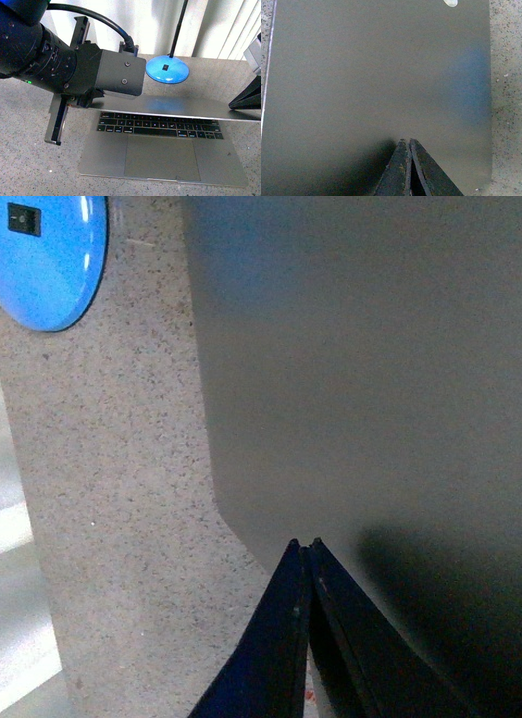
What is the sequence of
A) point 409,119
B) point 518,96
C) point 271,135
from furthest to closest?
point 518,96, point 409,119, point 271,135

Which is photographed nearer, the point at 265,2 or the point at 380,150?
the point at 380,150

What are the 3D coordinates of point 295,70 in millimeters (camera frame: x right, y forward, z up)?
(-33, 72, 10)

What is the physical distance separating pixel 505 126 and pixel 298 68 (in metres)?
0.23

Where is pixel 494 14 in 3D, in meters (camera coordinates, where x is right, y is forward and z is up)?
(0.118, 0.248, 0.096)

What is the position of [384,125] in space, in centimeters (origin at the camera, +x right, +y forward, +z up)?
(-0.3, 9.9, -1.2)

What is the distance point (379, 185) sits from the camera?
69 mm

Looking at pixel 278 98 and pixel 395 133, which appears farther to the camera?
pixel 395 133

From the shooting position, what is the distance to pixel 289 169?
6.9cm

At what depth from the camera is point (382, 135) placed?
0.10 m

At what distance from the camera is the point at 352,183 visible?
0.282 ft

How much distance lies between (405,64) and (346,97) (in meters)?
0.04

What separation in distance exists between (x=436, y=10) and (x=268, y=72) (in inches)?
3.92

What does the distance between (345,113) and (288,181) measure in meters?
0.03

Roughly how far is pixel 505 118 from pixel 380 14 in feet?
0.65

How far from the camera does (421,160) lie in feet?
0.27

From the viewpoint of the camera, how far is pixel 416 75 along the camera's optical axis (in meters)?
0.11

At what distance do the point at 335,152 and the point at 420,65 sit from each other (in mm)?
63

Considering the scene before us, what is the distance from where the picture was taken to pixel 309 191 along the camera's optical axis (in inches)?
2.90

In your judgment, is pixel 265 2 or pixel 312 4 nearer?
pixel 312 4

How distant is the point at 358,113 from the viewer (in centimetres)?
8.9

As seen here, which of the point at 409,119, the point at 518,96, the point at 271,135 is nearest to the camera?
the point at 271,135

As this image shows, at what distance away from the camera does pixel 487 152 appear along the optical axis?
7.70 inches
